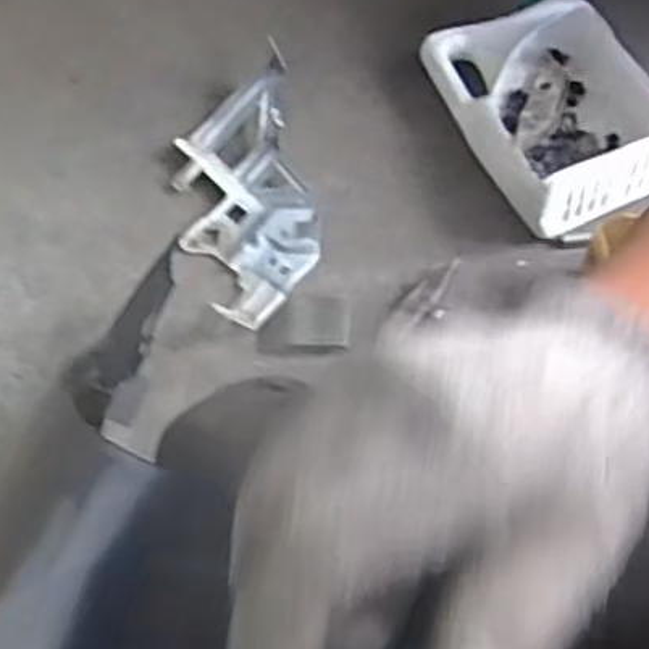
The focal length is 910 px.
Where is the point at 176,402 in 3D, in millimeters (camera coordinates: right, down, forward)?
(-151, 80, 937)

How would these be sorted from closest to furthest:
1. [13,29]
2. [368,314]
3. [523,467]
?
[523,467], [368,314], [13,29]

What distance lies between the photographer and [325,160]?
106.1 centimetres

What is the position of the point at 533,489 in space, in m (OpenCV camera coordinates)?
(0.052, 0.041, 0.226)

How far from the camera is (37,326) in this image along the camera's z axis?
976mm

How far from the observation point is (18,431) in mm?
923

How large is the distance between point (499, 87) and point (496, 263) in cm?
27.4

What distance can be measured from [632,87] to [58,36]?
2.391ft

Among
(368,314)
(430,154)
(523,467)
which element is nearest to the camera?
(523,467)

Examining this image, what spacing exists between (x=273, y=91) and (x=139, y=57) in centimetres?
21.4

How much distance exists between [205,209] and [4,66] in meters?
0.35

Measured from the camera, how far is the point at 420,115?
1103mm

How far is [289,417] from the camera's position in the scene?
502mm

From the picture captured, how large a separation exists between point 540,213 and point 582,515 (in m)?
0.78

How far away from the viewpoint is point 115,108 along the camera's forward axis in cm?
116.6

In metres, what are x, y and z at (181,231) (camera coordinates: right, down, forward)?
(-0.162, -0.105, 1.035)

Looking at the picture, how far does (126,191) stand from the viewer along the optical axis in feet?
3.54

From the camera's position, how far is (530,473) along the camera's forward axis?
22.7 centimetres

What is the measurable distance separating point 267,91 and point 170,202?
178mm

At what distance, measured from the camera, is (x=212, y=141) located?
1.08 meters

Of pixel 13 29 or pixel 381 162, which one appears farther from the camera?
pixel 13 29

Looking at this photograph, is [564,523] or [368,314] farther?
[368,314]

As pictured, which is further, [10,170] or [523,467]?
[10,170]
